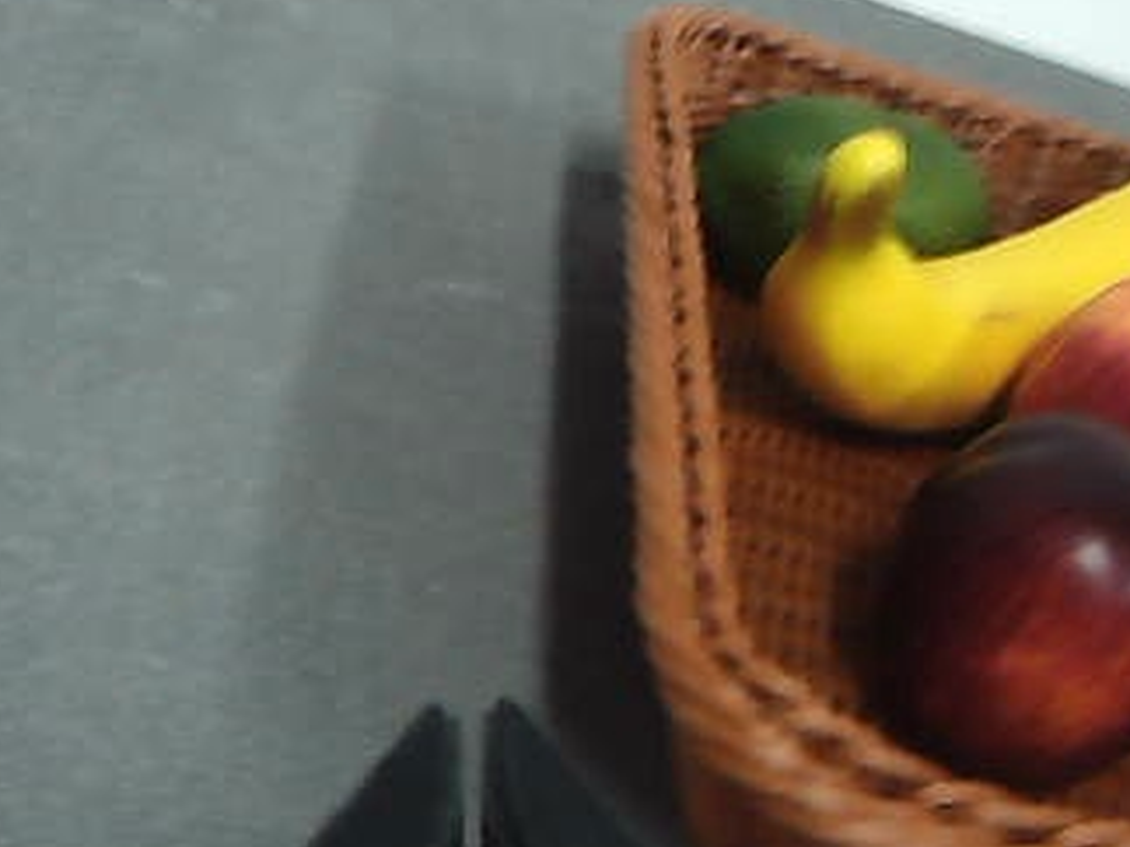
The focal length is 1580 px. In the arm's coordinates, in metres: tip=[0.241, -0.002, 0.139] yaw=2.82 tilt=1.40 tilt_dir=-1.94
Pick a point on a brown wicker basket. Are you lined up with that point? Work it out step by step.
Brown wicker basket: at (676, 439)
Spot straight below the gripper: below the image
Gap right in the image ≈ 0.049 m
Gap up in the image ≈ 0.133 m
Image right, in the arm's axes = (cos(yaw), sin(yaw)) = (cos(2.82), sin(2.82)) = (-0.949, 0.316)
Image up, in the arm's axes = (-sin(yaw), cos(yaw)) = (-0.316, -0.949)
Move = gap right * image right + gap up * image up = 0.049 * (-0.949, 0.316) + 0.133 * (-0.316, -0.949) = (-0.089, -0.111) m
Target = tip + move = (0.241, -0.002) + (-0.089, -0.111) = (0.152, -0.113) m
Length of the move = sqrt((-0.089)^2 + (-0.111)^2) = 0.142 m
Lined up (within 0.02 m)? 0.142 >= 0.02, so no
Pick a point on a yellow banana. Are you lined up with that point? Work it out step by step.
Yellow banana: at (1005, 281)
Spot straight below the gripper: below the image
Gap right in the image ≈ 0.144 m
Gap up in the image ≈ 0.243 m
Image right, in the arm's axes = (cos(yaw), sin(yaw)) = (cos(2.82), sin(2.82)) = (-0.949, 0.316)
Image up, in the arm's axes = (-sin(yaw), cos(yaw)) = (-0.316, -0.949)
Move = gap right * image right + gap up * image up = 0.144 * (-0.949, 0.316) + 0.243 * (-0.316, -0.949) = (-0.213, -0.185) m
Target = tip + move = (0.241, -0.002) + (-0.213, -0.185) = (0.028, -0.187) m
Length of the move = sqrt((-0.213)^2 + (-0.185)^2) = 0.282 m
Lined up (within 0.02 m)? 0.282 >= 0.02, so no
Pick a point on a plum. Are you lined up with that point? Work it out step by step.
Plum: at (1051, 596)
Spot straight below the gripper: below the image
Gap right in the image ≈ 0.119 m
Gap up in the image ≈ 0.124 m
Image right, in the arm's axes = (cos(yaw), sin(yaw)) = (cos(2.82), sin(2.82)) = (-0.949, 0.316)
Image up, in the arm's axes = (-sin(yaw), cos(yaw)) = (-0.316, -0.949)
Move = gap right * image right + gap up * image up = 0.119 * (-0.949, 0.316) + 0.124 * (-0.316, -0.949) = (-0.152, -0.080) m
Target = tip + move = (0.241, -0.002) + (-0.152, -0.080) = (0.089, -0.082) m
Length of the move = sqrt((-0.152)^2 + (-0.080)^2) = 0.172 m
Lined up (within 0.02 m)? 0.172 >= 0.02, so no
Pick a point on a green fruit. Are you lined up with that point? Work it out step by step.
Green fruit: at (781, 169)
Spot straight below the gripper: below the image
Gap right in the image ≈ 0.095 m
Gap up in the image ≈ 0.280 m
Image right, in the arm's axes = (cos(yaw), sin(yaw)) = (cos(2.82), sin(2.82)) = (-0.949, 0.316)
Image up, in the arm's axes = (-sin(yaw), cos(yaw)) = (-0.316, -0.949)
Move = gap right * image right + gap up * image up = 0.095 * (-0.949, 0.316) + 0.280 * (-0.316, -0.949) = (-0.179, -0.236) m
Target = tip + move = (0.241, -0.002) + (-0.179, -0.236) = (0.062, -0.238) m
Length of the move = sqrt((-0.179)^2 + (-0.236)^2) = 0.296 m
Lined up (within 0.02 m)? 0.296 >= 0.02, so no
